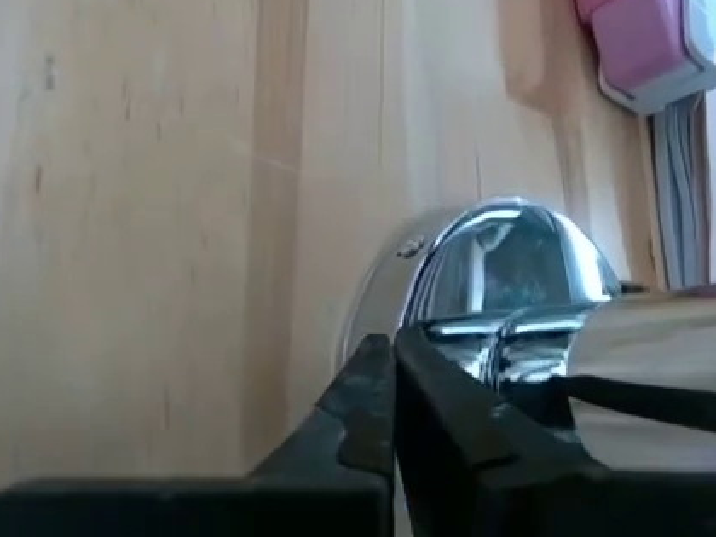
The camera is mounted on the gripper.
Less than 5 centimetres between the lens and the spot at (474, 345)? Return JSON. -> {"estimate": false}
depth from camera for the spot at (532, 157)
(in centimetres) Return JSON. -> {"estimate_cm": 18.1}
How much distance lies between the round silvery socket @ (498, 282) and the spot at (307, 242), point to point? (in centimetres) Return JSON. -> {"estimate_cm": 5.2}
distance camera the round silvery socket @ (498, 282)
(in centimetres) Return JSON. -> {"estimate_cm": 14.2}
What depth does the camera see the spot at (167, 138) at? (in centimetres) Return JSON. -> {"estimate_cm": 10.6}
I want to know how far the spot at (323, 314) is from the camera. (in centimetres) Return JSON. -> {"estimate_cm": 12.2}
